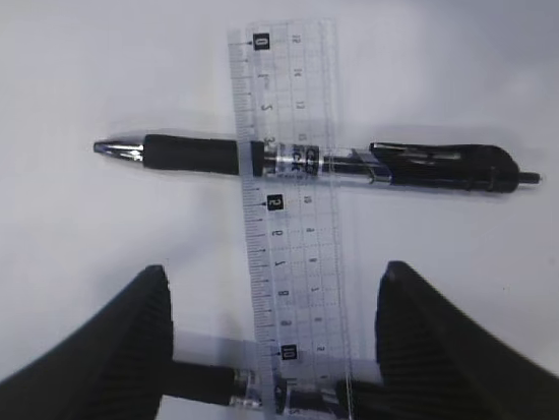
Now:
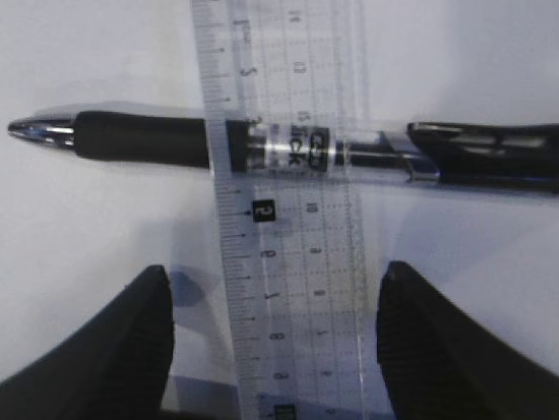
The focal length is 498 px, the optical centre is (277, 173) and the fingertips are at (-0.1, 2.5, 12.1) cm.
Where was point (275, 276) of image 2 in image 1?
[282, 249]
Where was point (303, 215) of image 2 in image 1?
[302, 204]
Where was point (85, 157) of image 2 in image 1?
[150, 167]
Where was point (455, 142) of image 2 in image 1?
[402, 156]
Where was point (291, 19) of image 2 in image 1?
[295, 74]
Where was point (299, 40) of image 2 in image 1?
[300, 87]
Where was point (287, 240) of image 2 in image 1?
[290, 223]
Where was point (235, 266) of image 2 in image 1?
[254, 242]
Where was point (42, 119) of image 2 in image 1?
[119, 140]
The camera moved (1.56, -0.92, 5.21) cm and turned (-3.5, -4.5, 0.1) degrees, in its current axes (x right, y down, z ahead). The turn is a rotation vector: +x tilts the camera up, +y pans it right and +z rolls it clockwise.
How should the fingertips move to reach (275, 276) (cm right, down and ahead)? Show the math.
Same point in image 1: (282, 249)
Lens distortion: small
Corrected for the turn = (282, 249) rotated by (3.5, 4.5, -0.1) degrees = (321, 218)
Disparity in y = 218 - 276 = -58 px
Pixels from centre = 218 - 173 = 45 px
Depth = (focal length · move down - pixels from centre · move ahead) / disparity = (498 · (-0.92) - 45 · 5.21) / (-58) = (-458.16 - 234.45) / (-58) = -692.61 / (-58) = 11.9 cm
Right of the camera = (x - centre x) · depth / focal length = (275 - 277) · 11.9 / 498 = 0.0 cm
Down from the camera = (y - centre y) · depth / focal length = (276 - 173) · 11.9 / 498 = 2.5 cm
Offset = (right, down, depth) - fingertips = (0.0, 2.5, 11.9) - (-0.1, 2.5, 12.1) = (0.1, 0.0, -0.2) cm
Between the fingers? yes
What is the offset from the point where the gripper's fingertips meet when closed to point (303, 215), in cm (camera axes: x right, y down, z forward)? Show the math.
Same point in image 1: (302, 204)
Lens distortion: small
Corrected for the turn = (302, 204) rotated by (3.5, 4.5, -0.1) degrees = (341, 174)
Disparity in y = 174 - 215 = -41 px
Pixels from centre = 174 - 173 = 1 px
Depth = (focal length · move down - pixels from centre · move ahead) / disparity = (498 · (-0.92) - 1 · 5.21) / (-41) = (-458.16 - 5.21) / (-41) = -463.37 / (-41) = 11.3 cm
Right of the camera = (x - centre x) · depth / focal length = (303 - 277) · 11.3 / 498 = 0.6 cm
Down from the camera = (y - centre y) · depth / focal length = (215 - 173) · 11.3 / 498 = 1.0 cm
Offset = (right, down, depth) - fingertips = (0.6, 1.0, 11.3) - (-0.1, 2.5, 12.1) = (0.7, -1.5, -0.8) cm
Between the fingers? no
